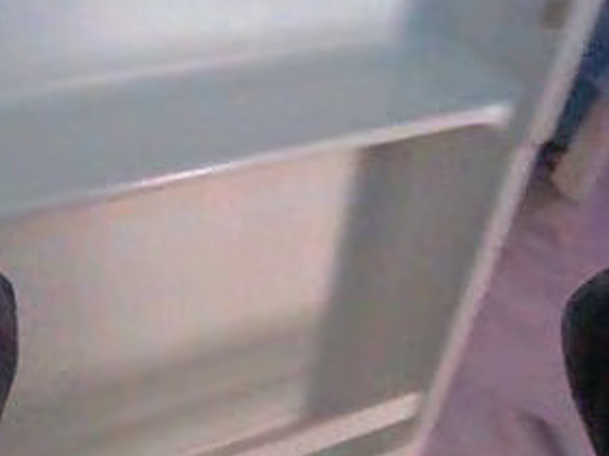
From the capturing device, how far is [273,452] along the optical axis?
586 millimetres

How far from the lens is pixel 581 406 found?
105 mm

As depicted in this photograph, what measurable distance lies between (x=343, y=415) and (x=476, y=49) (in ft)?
0.870

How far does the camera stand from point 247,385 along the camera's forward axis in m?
0.579

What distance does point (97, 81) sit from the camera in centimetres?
37.2

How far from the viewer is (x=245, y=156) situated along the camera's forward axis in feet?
1.229

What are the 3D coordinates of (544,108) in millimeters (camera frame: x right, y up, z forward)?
(120, 60, 461)

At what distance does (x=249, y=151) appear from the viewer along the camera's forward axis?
377mm

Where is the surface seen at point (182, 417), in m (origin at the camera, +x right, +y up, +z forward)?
(-0.079, -0.122, 0.559)

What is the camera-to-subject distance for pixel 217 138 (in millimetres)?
376

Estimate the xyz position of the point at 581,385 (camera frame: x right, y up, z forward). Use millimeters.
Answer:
(32, -18, 105)

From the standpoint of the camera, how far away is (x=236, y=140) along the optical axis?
14.90 inches

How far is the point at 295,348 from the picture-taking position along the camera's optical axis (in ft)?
1.916

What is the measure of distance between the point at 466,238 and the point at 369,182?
2.54 inches
